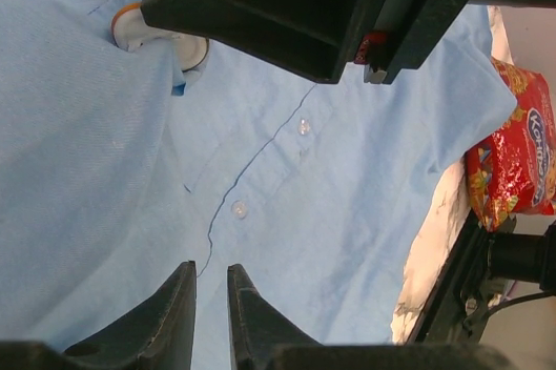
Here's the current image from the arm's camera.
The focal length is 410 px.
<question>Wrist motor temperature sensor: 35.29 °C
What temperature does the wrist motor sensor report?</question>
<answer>35.29 °C</answer>
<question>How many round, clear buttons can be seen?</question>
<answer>Two</answer>
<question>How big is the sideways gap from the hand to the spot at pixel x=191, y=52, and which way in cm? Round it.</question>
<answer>1 left</answer>
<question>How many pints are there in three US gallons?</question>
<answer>There are 24 pints in three US gallons.</answer>
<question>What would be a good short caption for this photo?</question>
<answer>Robot grippers over a light blue shirt</answer>
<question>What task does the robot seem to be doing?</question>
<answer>Handling a garment, perhaps folding it</answer>
